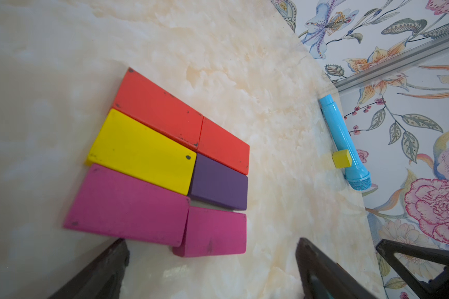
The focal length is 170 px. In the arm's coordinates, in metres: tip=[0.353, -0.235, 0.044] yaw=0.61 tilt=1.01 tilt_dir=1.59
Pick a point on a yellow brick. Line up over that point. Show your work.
Yellow brick: pixel (130, 148)
Going straight down, the gripper lands at: (191, 243)
Error right in the image ≈ -0.043 m
Error up in the image ≈ 0.050 m
Image right, in the arm's axes = (cos(yaw), sin(yaw)) = (cos(0.61), sin(0.61)) = (0.820, 0.573)
Image up, in the arm's axes = (-sin(yaw), cos(yaw)) = (-0.573, 0.820)
Move = error right × image right + error up × image up = -0.043 × (0.820, 0.573) + 0.050 × (-0.573, 0.820) = (-0.064, 0.016) m
Goal = tip + move = (0.353, -0.235) + (-0.064, 0.016) = (0.289, -0.219) m
Length of the move = √((-0.064)² + 0.016²) = 0.066 m
Lined up to begin with (within 0.02 m)? 0.066 ≥ 0.02, so no
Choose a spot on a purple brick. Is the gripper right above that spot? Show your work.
Purple brick: pixel (219, 185)
Going straight down, the gripper lands at: (191, 243)
Error right in the image ≈ 0.024 m
Error up in the image ≈ 0.037 m
Image right, in the arm's axes = (cos(yaw), sin(yaw)) = (cos(0.61), sin(0.61)) = (0.820, 0.573)
Image up, in the arm's axes = (-sin(yaw), cos(yaw)) = (-0.573, 0.820)
Move = error right × image right + error up × image up = 0.024 × (0.820, 0.573) + 0.037 × (-0.573, 0.820) = (-0.002, 0.044) m
Goal = tip + move = (0.353, -0.235) + (-0.002, 0.044) = (0.351, -0.191) m
Length of the move = √((-0.002)² + 0.044²) = 0.044 m
Lined up (within 0.02 m)? 0.044 ≥ 0.02, so no
